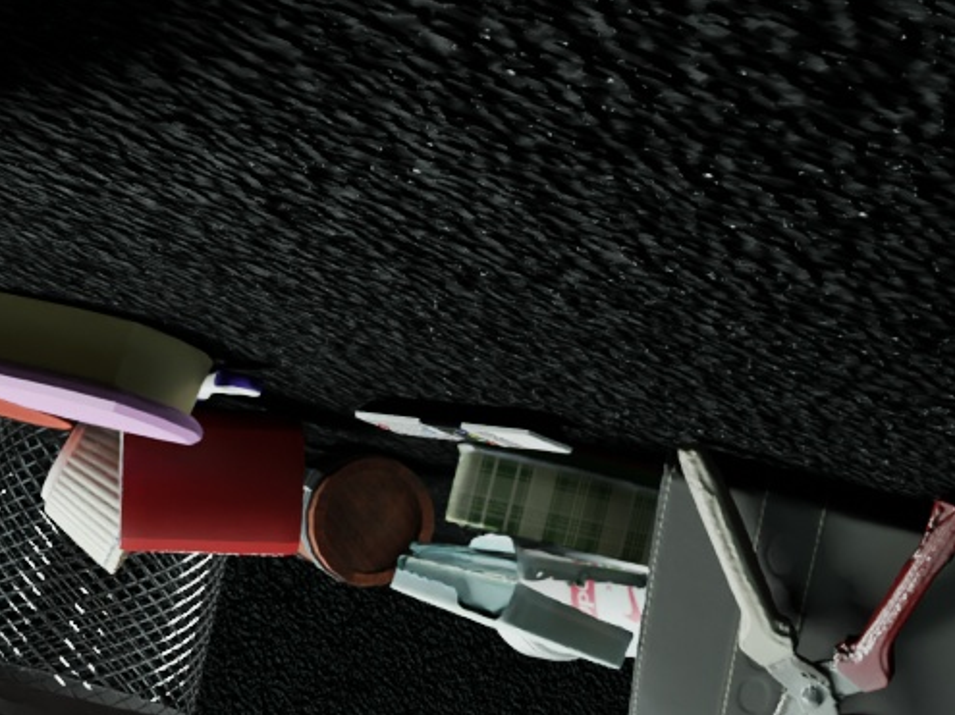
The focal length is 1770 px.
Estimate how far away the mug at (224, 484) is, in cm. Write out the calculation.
Edges: (120, 484), (305, 484)
Actual span ≈ 10.3 cm
Span in the image = 305 − 120 = 185 px
Depth = focal length × actual span ÷ span in the image = 1770 × 10.3 ÷ 185 = 98.5 cm
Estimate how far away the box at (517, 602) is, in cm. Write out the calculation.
Edges: (397, 565), (639, 628)
Actual span ≈ 12.5 cm
Span in the image = √((639 − 397)² + (628 − 565)²) = 250 px
Depth = focal length × actual span ÷ span in the image = 1770 × 12.5 ÷ 250 = 88.5 cm
